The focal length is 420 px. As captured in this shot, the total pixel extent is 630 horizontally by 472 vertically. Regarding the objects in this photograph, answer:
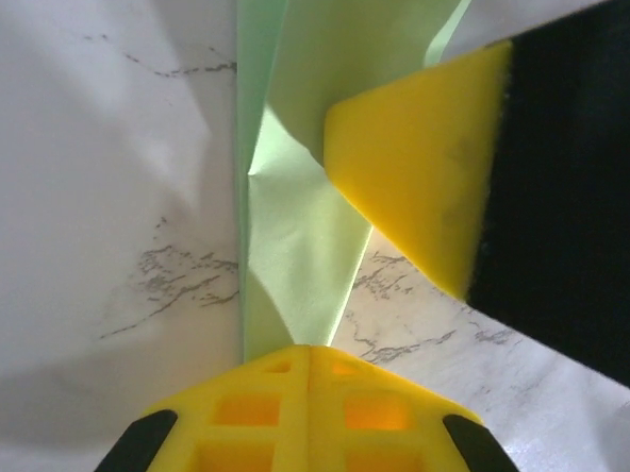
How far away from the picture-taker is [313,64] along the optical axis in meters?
0.080

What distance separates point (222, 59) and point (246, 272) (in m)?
0.040

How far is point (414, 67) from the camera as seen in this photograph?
0.306ft

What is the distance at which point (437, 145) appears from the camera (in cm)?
5.6

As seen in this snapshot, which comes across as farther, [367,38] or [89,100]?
[367,38]

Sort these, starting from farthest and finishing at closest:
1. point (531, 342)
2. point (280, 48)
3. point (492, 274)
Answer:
point (531, 342) > point (280, 48) > point (492, 274)

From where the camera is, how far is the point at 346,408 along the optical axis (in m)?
0.069

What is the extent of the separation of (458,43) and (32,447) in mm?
121

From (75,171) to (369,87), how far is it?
58 mm

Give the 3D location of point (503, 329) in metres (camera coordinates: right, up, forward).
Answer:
(0.059, -0.029, 0.131)

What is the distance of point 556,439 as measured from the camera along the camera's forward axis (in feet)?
0.527

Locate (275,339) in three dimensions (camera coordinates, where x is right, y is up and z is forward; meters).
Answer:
(-0.008, -0.022, 0.087)

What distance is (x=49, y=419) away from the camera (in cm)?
6.8

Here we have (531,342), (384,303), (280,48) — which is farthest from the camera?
(531,342)

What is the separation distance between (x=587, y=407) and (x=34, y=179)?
0.667ft

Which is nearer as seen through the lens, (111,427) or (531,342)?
(111,427)

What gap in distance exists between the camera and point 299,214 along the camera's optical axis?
0.277ft

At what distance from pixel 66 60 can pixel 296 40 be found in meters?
0.039

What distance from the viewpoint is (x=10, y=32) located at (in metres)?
0.058

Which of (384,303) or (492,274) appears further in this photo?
(384,303)

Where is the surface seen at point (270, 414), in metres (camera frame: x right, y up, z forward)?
(-0.008, -0.030, 0.070)

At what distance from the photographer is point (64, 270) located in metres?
0.066

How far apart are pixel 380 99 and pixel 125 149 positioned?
0.138 ft
